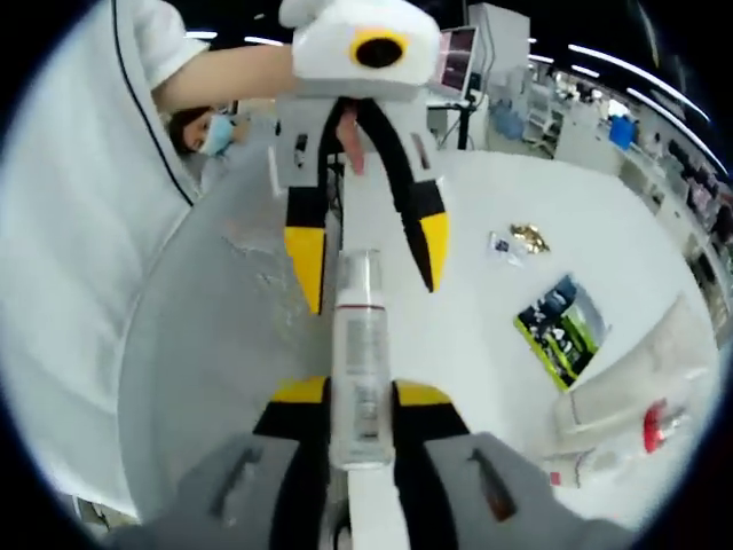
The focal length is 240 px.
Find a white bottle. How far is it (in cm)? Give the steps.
Position in the image: (364, 332)
Endpoints: (333, 361), (389, 358)
Size in pixels = √((389 - 333)² + (361 - 358)²) = 56 px
Physical size ≈ 2.7 cm
Distance from the camera = focal length · physical size / size in pixels = 240 · 2.7 / 56 = 11.6 cm
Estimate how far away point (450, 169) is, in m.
0.485
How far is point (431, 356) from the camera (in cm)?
22.9
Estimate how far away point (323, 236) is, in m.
0.123
